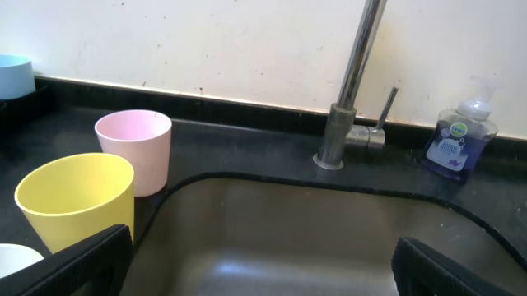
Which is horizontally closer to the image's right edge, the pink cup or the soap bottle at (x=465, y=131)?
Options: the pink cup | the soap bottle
the soap bottle
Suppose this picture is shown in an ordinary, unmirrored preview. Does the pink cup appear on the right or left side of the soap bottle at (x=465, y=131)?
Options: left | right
left
